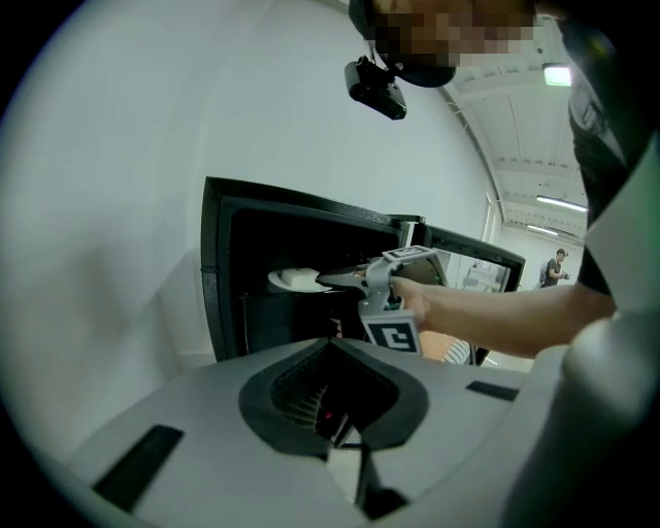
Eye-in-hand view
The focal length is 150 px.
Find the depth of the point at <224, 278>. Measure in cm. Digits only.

19.3

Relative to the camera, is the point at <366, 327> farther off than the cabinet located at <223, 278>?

No.

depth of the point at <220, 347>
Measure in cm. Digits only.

21.3

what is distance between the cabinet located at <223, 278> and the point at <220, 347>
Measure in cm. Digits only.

12.8

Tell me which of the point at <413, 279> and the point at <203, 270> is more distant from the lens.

point at <413, 279>

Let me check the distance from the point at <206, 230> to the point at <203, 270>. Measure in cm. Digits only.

5.4

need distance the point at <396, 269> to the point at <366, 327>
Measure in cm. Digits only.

9.3

